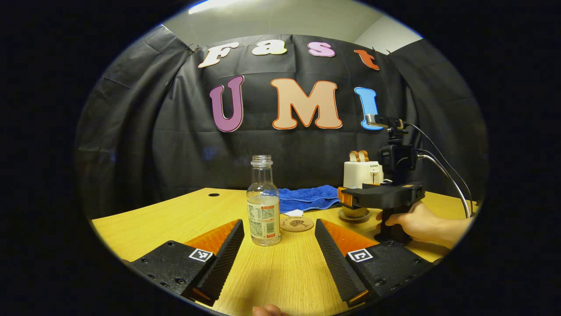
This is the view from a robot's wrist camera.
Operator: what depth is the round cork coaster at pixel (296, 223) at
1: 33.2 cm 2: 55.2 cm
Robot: 1: 33.2 cm
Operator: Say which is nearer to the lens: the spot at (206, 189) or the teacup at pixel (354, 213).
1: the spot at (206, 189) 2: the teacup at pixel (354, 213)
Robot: 2: the teacup at pixel (354, 213)
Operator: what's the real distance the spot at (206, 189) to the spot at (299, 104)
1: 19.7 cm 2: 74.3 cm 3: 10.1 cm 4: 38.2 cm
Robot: 2: 74.3 cm
